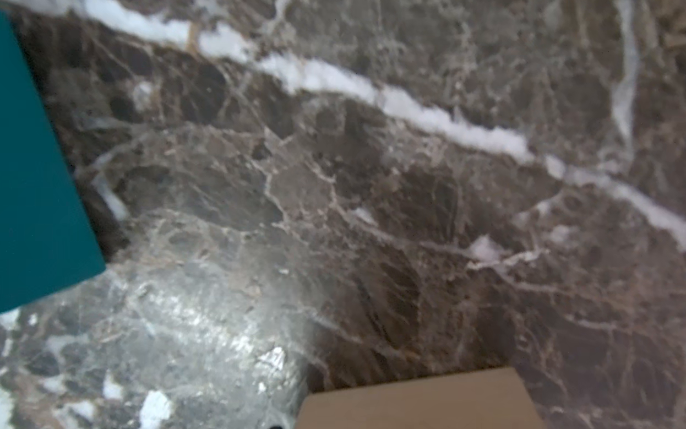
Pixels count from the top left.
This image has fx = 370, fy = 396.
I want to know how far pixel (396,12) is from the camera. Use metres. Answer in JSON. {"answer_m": 0.087}
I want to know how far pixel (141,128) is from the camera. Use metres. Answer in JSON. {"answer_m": 0.100}
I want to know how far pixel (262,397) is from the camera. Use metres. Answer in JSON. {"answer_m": 0.108}
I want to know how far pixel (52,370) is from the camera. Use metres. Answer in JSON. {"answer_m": 0.116}
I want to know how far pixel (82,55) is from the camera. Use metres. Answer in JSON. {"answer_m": 0.099}
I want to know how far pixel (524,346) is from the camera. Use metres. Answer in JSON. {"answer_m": 0.094}
